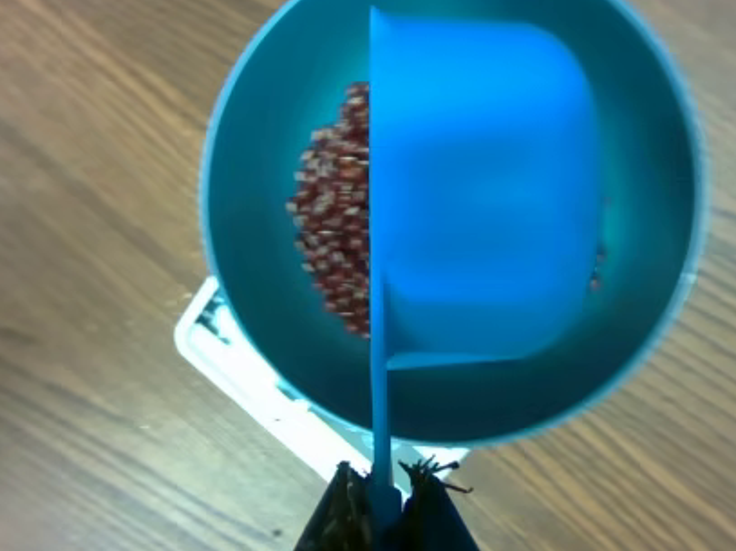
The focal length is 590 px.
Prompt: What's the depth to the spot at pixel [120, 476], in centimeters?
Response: The camera is 34.2 cm from the spot at pixel [120, 476].

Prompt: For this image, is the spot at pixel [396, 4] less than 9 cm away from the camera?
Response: no

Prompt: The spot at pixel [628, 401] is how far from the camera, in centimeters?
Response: About 28.1 cm.

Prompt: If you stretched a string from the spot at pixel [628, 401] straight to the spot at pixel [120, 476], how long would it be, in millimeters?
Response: Just about 283 mm.

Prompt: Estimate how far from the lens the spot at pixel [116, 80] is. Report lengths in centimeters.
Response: That's 33.0 cm.

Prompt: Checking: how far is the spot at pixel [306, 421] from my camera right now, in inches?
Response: The depth is 11.8 in.

